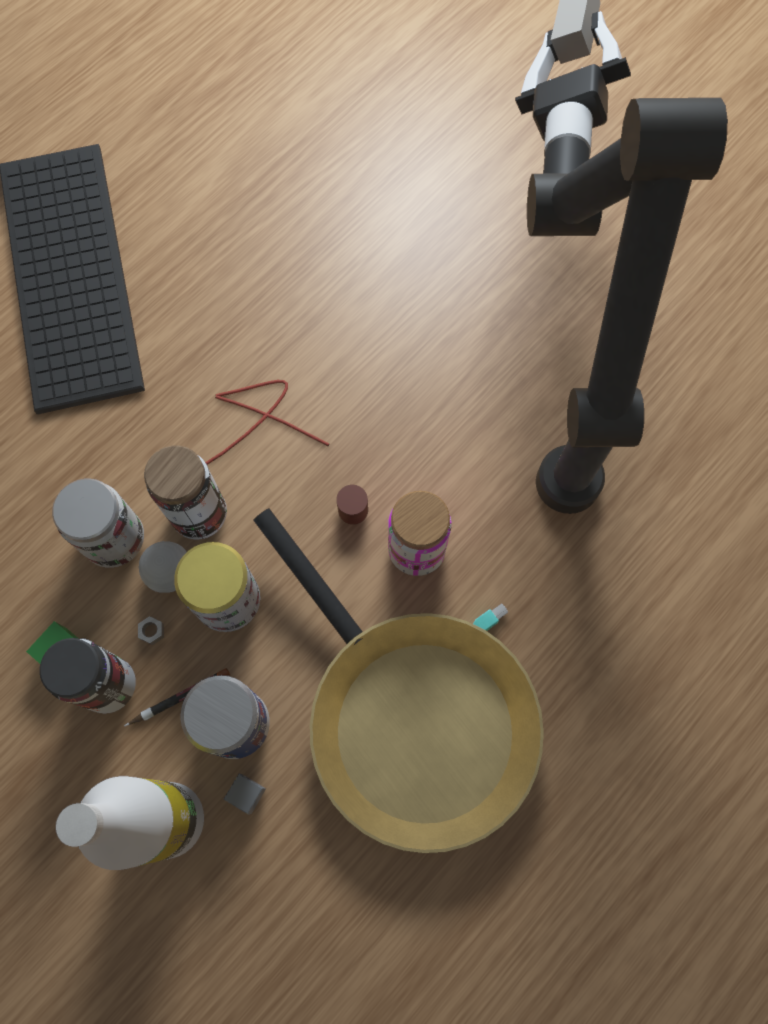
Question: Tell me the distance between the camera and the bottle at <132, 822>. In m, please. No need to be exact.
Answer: 0.76 m

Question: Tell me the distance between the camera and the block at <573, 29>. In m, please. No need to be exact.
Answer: 0.99 m

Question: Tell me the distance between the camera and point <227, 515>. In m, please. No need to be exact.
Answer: 1.07 m

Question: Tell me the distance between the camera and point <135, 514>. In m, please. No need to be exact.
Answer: 1.05 m

